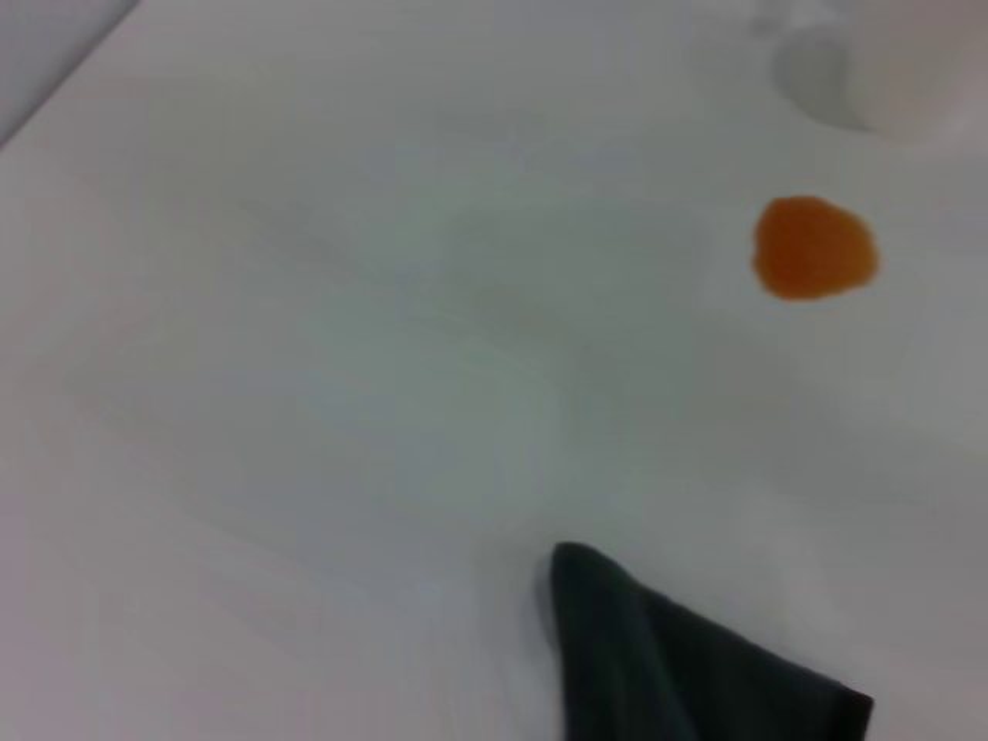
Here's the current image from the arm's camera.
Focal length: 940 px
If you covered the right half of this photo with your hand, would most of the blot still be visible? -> No.
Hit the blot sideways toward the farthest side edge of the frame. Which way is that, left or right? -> Left.
